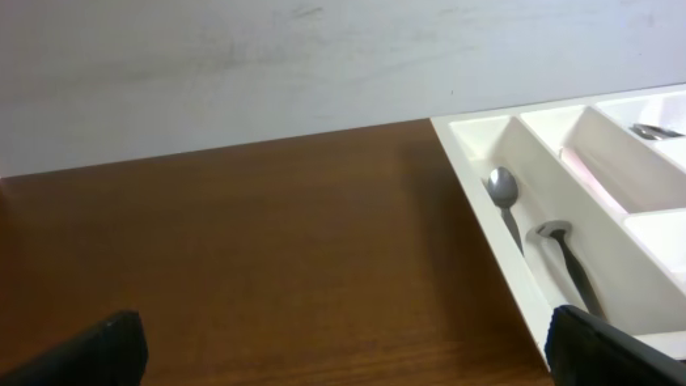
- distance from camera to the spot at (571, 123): 47.3 cm
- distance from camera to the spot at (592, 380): 8.0 cm
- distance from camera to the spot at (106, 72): 58.0 cm
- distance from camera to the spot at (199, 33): 55.6 cm
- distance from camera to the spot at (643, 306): 26.2 cm
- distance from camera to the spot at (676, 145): 37.8 cm
